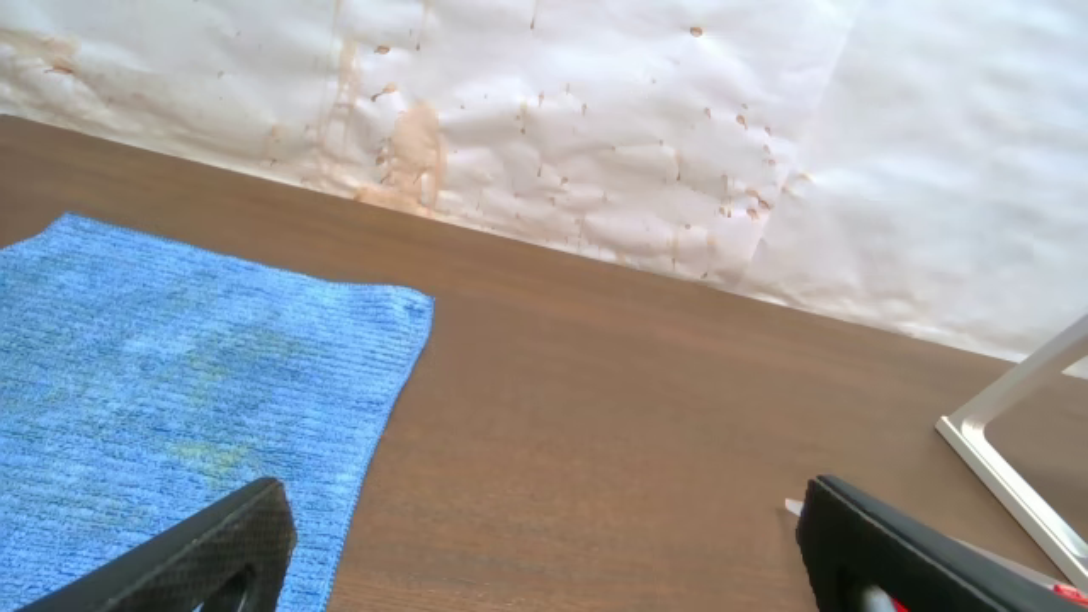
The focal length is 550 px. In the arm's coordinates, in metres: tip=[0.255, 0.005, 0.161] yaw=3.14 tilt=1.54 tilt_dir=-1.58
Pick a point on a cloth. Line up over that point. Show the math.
Cloth: at (206, 371)
Where the gripper would land: below the picture
Offset right in the picture ≈ -0.176 m
Offset up in the picture ≈ 0.197 m
Picture right, in the arm's axes = (cos(yaw), sin(yaw)) = (cos(3.14), sin(3.14)) = (-1.000, 0.002)
Picture up, in the arm's axes = (-sin(yaw), cos(yaw)) = (-0.002, -1.000)
Move = offset right * picture right + offset up * picture up = -0.176 * (-1.000, 0.002) + 0.197 * (-0.002, -1.000) = (0.176, -0.197) m
Goal = tip + move = (0.255, 0.005) + (0.176, -0.197) = (0.431, -0.192) m
Length of the move = sqrt(0.176^2 + (-0.197)^2) = 0.264 m
Lined up to begin with (within 0.02 m)? 0.264 >= 0.02, so no
